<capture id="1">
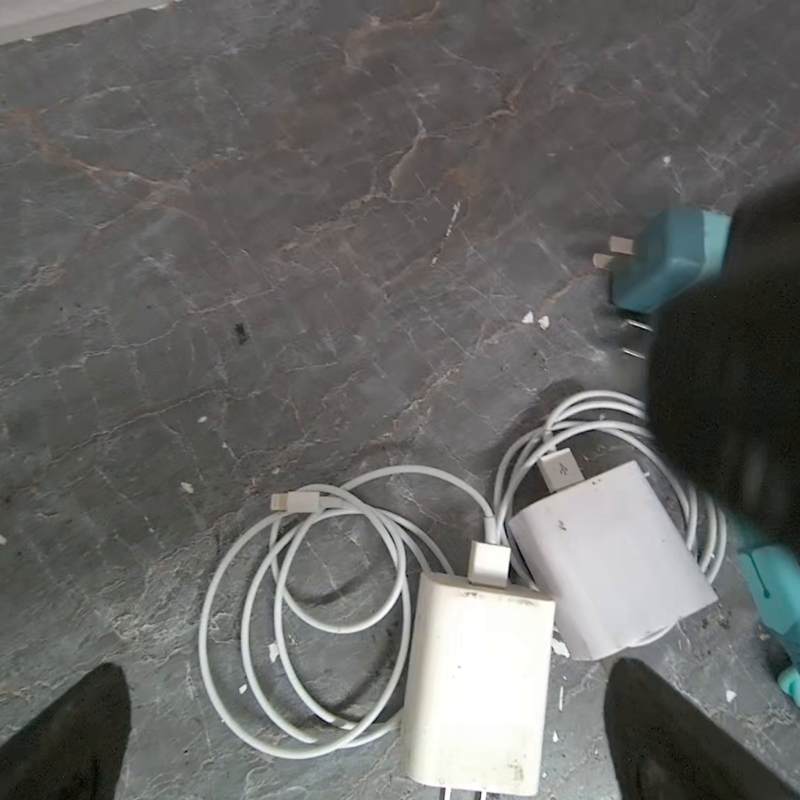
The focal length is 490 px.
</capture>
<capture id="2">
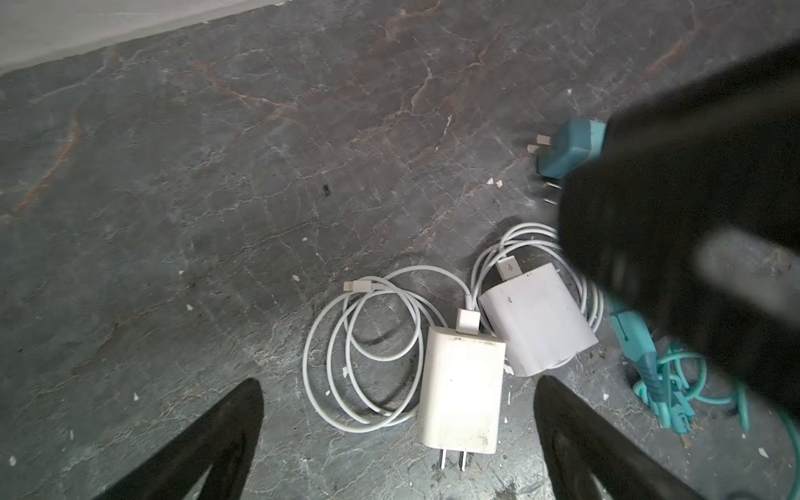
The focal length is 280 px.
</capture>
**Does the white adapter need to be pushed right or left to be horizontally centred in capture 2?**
Left

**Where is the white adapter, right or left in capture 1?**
Right

